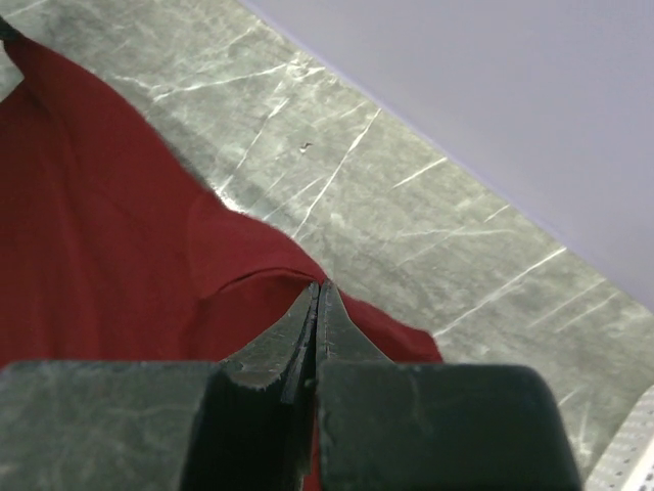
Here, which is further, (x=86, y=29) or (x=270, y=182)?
(x=86, y=29)

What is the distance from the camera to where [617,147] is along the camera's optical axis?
33.0 cm

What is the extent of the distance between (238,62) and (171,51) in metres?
0.089

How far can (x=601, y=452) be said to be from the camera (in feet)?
1.166

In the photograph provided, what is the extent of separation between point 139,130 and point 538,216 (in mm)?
442

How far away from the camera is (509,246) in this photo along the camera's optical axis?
403 mm

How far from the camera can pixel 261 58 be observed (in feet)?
1.562

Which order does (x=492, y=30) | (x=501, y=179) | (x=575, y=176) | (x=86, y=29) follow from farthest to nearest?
(x=86, y=29) → (x=501, y=179) → (x=575, y=176) → (x=492, y=30)

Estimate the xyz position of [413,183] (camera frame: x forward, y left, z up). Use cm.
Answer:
(42.6, -8.3, 6.3)

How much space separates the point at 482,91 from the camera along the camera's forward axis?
38.6 cm

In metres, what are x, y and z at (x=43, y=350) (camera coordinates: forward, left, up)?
(0.412, 0.302, -0.111)

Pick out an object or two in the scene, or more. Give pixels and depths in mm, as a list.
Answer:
- cloth (102,234): 436 mm

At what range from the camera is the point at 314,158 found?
1.448 feet

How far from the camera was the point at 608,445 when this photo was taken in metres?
0.356

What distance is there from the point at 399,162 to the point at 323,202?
0.092 metres

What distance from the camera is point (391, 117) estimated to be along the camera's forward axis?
0.445 m

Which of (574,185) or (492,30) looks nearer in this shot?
(492,30)

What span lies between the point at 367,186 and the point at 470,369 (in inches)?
15.83
